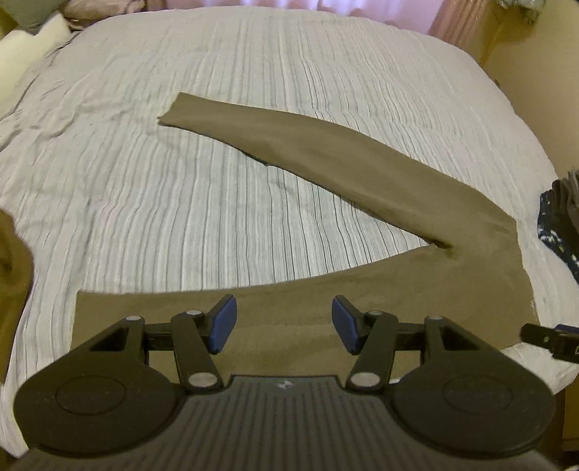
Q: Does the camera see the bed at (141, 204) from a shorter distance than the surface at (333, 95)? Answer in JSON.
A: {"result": true}
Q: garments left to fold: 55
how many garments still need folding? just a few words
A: 55 garments
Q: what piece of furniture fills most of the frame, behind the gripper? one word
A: Bed
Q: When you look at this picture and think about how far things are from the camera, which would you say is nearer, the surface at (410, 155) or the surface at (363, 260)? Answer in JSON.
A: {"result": "surface at (363, 260)"}
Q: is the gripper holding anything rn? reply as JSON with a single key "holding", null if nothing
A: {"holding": null}
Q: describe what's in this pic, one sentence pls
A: A black two-fingered gripper is in front of a bed with a pale ribbed cover, where a long olive-brown garment is spread out.
